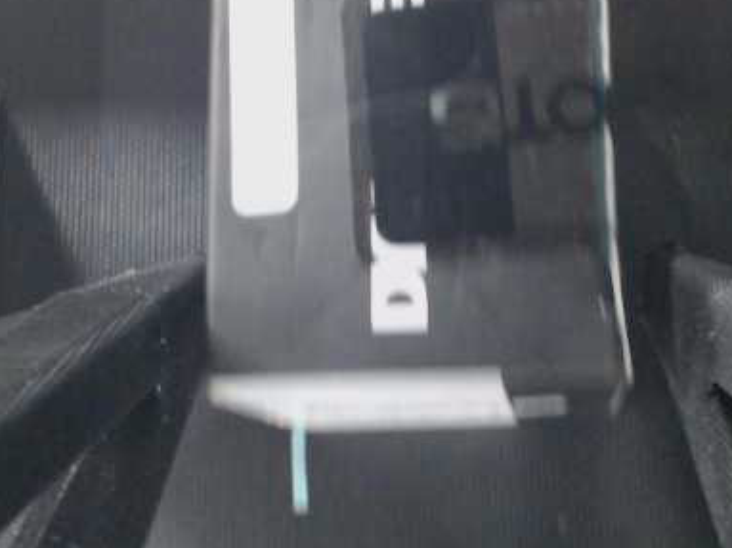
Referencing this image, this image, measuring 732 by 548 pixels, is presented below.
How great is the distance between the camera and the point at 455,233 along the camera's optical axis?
13.9 cm

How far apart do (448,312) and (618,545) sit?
6.5 cm

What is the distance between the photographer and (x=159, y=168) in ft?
0.679

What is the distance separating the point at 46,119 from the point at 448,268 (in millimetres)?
100

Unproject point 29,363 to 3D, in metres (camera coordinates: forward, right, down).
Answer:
(0.103, -0.028, 0.007)

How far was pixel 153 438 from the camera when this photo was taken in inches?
5.46

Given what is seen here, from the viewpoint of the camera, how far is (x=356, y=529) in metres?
0.190

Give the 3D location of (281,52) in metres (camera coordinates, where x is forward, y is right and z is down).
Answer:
(0.147, -0.010, -0.026)

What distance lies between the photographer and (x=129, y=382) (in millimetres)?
122

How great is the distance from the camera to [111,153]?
0.209m

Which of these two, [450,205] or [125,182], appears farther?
[125,182]

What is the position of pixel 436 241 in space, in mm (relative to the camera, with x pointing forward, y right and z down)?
(139, 8, -4)

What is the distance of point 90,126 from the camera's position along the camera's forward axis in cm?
21.0

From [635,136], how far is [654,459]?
2.00 inches

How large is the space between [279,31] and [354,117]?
0.014m

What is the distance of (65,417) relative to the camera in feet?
0.339

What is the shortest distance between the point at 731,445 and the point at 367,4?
0.065 m

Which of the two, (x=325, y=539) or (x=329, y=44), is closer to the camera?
(x=329, y=44)

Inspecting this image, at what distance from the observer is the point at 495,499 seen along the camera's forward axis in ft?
0.615

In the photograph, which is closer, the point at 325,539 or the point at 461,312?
the point at 461,312

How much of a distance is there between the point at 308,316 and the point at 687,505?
2.96 inches
